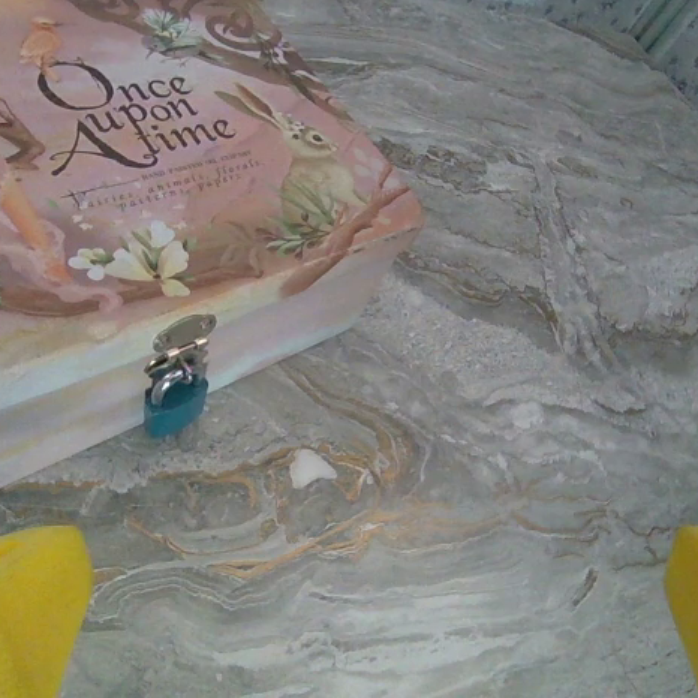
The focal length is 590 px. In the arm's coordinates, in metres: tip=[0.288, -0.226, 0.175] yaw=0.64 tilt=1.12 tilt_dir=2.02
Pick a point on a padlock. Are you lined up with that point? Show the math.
Padlock: pixel (173, 405)
Where the gripper would land if lowered vertically: (217, 674)
Error right in the picture ≈ -0.036 m
Error up in the picture ≈ 0.084 m
Picture right, in the arm's axes = (cos(yaw), sin(yaw)) = (cos(0.64), sin(0.64)) = (0.802, 0.597)
Picture up, in the arm's axes = (-sin(yaw), cos(yaw)) = (-0.597, 0.802)
Move = error right × picture right + error up × picture up = -0.036 × (0.802, 0.597) + 0.084 × (-0.597, 0.802) = (-0.079, 0.046) m
Target = tip + move = (0.288, -0.226) + (-0.079, 0.046) = (0.209, -0.180) m
Length of the move = √((-0.079)² + 0.046²) = 0.091 m
Lined up (within 0.02 m)? 0.091 ≥ 0.02, so no
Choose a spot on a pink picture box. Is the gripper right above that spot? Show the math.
Pink picture box: pixel (107, 202)
Where the gripper would land if lowered vertically: (217, 674)
Error right in the picture ≈ -0.072 m
Error up in the picture ≈ 0.130 m
Picture right, in the arm's axes = (cos(yaw), sin(yaw)) = (cos(0.64), sin(0.64)) = (0.802, 0.597)
Picture up, in the arm's axes = (-sin(yaw), cos(yaw)) = (-0.597, 0.802)
Move = error right × picture right + error up × picture up = -0.072 × (0.802, 0.597) + 0.130 × (-0.597, 0.802) = (-0.135, 0.061) m
Target = tip + move = (0.288, -0.226) + (-0.135, 0.061) = (0.153, -0.165) m
Length of the move = √((-0.135)² + 0.061²) = 0.148 m
Lined up (within 0.02 m)? 0.148 ≥ 0.02, so no
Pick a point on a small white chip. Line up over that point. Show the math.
Small white chip: pixel (310, 468)
Where the gripper would land if lowered vertically: (217, 674)
Error right in the picture ≈ 0.029 m
Error up in the picture ≈ 0.084 m
Picture right, in the arm's axes = (cos(yaw), sin(yaw)) = (cos(0.64), sin(0.64)) = (0.802, 0.597)
Picture up, in the arm's axes = (-sin(yaw), cos(yaw)) = (-0.597, 0.802)
Move = error right × picture right + error up × picture up = 0.029 × (0.802, 0.597) + 0.084 × (-0.597, 0.802) = (-0.027, 0.085) m
Target = tip + move = (0.288, -0.226) + (-0.027, 0.085) = (0.261, -0.141) m
Length of the move = √((-0.027)² + 0.085²) = 0.089 m
Lined up before the move (within 0.02 m)? 0.089 ≥ 0.02, so no
